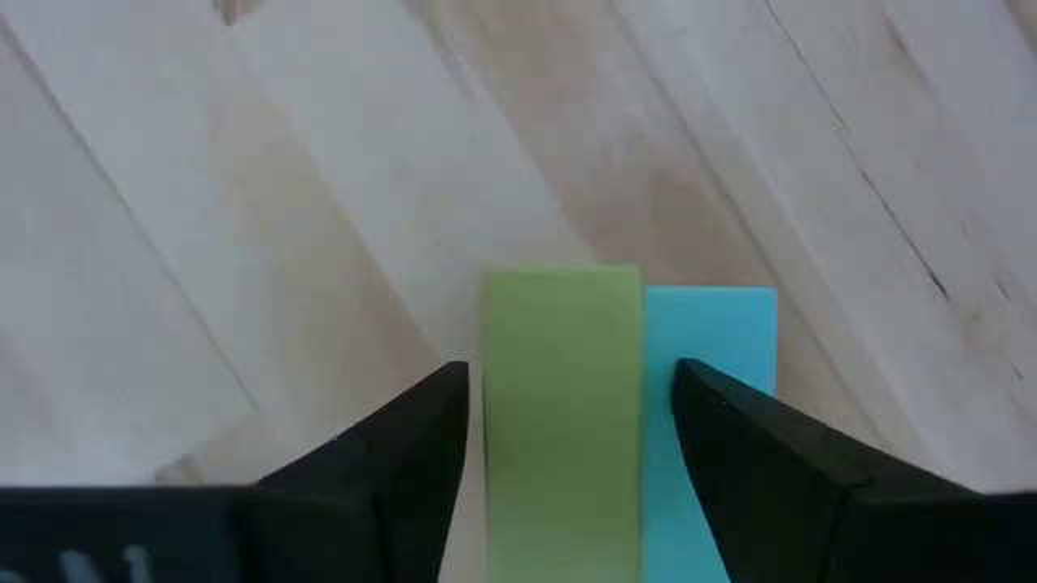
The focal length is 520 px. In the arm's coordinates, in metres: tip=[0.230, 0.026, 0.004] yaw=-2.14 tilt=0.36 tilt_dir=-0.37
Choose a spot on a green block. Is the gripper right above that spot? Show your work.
Green block: at (563, 389)
Where the gripper would land: (576, 385)
Error right in the image ≈ -0.003 m
Error up in the image ≈ 0.001 m
Image right, in the arm's axes = (cos(yaw), sin(yaw)) = (cos(-2.14), sin(-2.14)) = (-0.539, -0.842)
Image up, in the arm's axes = (-sin(yaw), cos(yaw)) = (0.842, -0.539)
Move = error right × image right + error up × image up = -0.003 × (-0.539, -0.842) + 0.001 × (0.842, -0.539) = (0.002, 0.002) m
New position = tip + move = (0.230, 0.026) + (0.002, 0.002) = (0.232, 0.028) m
Distance to move = √(0.002² + 0.002²) = 0.003 m
Lined up (within 0.02 m)? 0.003 < 0.02, so yes
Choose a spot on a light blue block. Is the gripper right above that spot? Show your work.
Light blue block: at (713, 331)
Where the gripper would land: (576, 385)
Error right in the image ≈ 0.027 m
Error up in the image ≈ 0.011 m
Image right, in the arm's axes = (cos(yaw), sin(yaw)) = (cos(-2.14), sin(-2.14)) = (-0.539, -0.842)
Image up, in the arm's axes = (-sin(yaw), cos(yaw)) = (0.842, -0.539)
Move = error right × image right + error up × image up = 0.027 × (-0.539, -0.842) + 0.011 × (0.842, -0.539) = (-0.005, -0.029) m
New position = tip + move = (0.230, 0.026) + (-0.005, -0.029) = (0.225, -0.003) m
Distance to move = √((-0.005)² + (-0.029)²) = 0.029 m
Lined up (within 0.02 m)? 0.029 ≥ 0.02, so no
